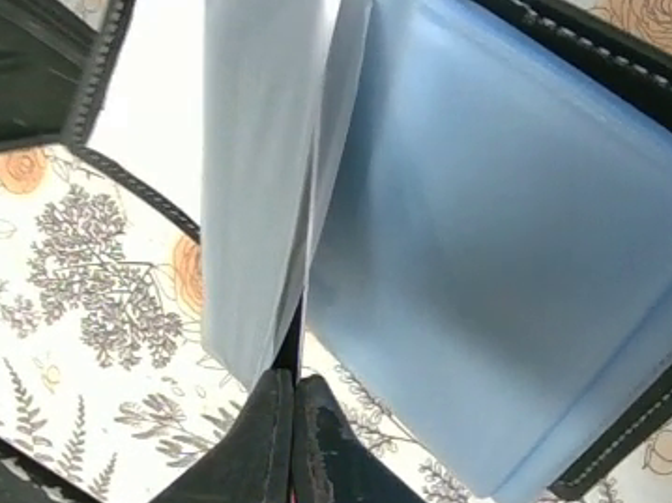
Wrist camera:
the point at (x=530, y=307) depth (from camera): 0.13 meters
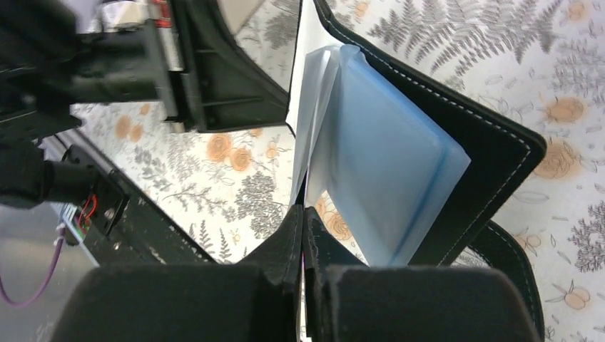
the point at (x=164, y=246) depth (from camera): 0.40 meters
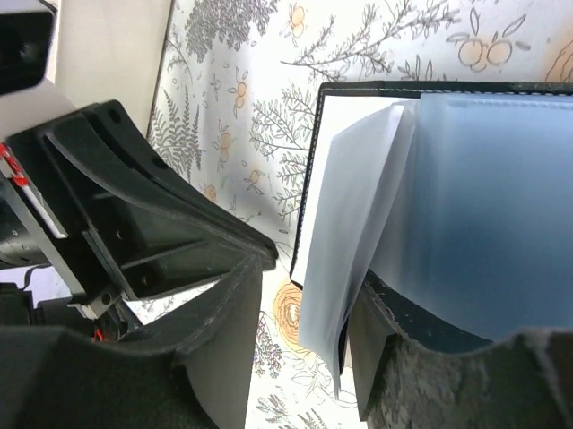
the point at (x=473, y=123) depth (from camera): 0.11 meters
